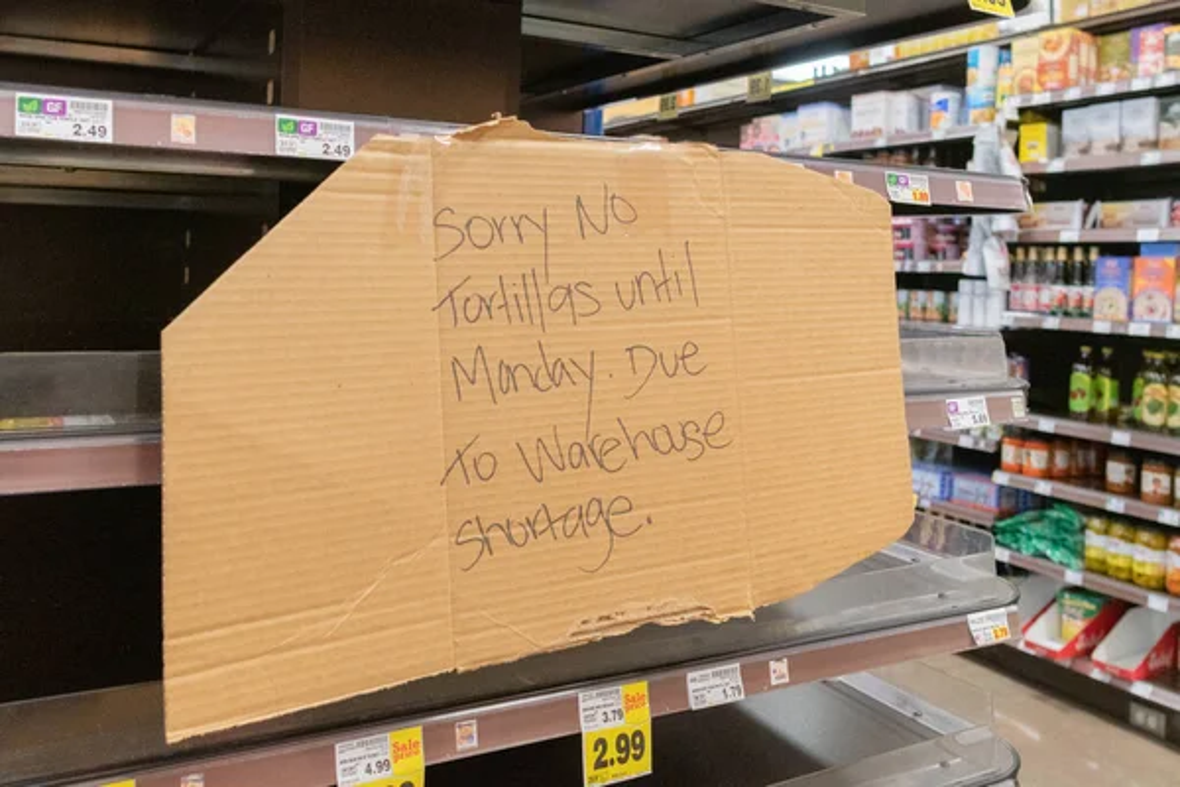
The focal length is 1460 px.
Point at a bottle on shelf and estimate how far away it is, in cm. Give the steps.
Location: (1082, 384)
Edges: (1078, 418), (1084, 345)
Size in the image = sqrt((1084 - 1078)^2 + (418 - 345)^2) = 73 px
Physical size: about 19.8 cm
Depth = focal length * physical size / size in the image = 1460 * 19.8 / 73 = 396.0 cm
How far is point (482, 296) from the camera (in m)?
2.047
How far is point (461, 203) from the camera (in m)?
2.039
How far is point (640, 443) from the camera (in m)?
2.102
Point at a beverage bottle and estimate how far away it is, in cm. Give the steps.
Location: (1106, 388)
Edges: (1104, 422), (1108, 347)
Size in the image = sqrt((1108 - 1104)^2 + (422 - 347)^2) = 75 px
Physical size: about 20.2 cm
Depth = focal length * physical size / size in the image = 1460 * 20.2 / 75 = 393.2 cm
